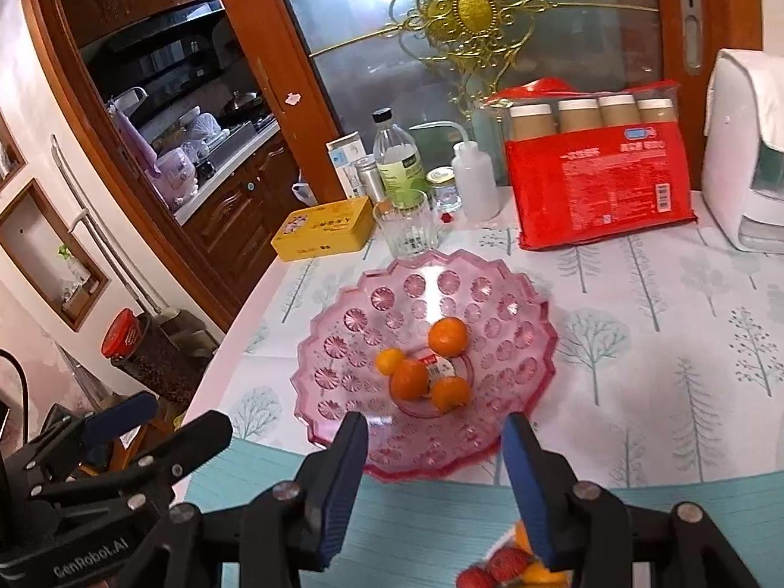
Is the small orange seen at (448,336) too wide for a 0.8 inches grip? Format: JSON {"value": true}
Would a finger opening of 0.6 inches be too small for the larger orange seen at (408,382)? Format: JSON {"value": true}
Work out the camera-relative left/right, up/down and forward/back move that takes the larger orange seen at (408,382) to the spot where the small orange seen at (448,336) is. Measure in inches. Positive means right and up and forward. Format: JSON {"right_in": 1.7, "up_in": 1.8, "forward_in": 1.1}
